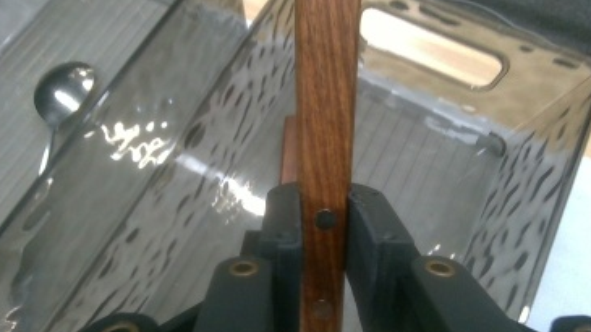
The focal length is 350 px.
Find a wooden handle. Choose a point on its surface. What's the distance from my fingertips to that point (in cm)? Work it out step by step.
Where the fingertips would meet: at (318, 208), depth: about 11.2 cm
Wooden handle: at (327, 12), depth: about 7.7 cm
Ahead = object depth - fingertip depth = 7.7 - 11.2 = -3.5 cm
Right of the fingertips: about -0.1 cm
Down from the fingertips: about -4.5 cm
Straight-line distance = sqrt(ahead^2 + right^2 + down^2) = sqrt((-3.5)^2 + (-0.1)^2 + (-4.5)^2) = 5.7 cm
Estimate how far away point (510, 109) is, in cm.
20.6
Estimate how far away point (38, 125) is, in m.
0.233
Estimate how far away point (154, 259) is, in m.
0.179
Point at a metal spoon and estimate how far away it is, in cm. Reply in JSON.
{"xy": [65, 85], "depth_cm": 24.0}
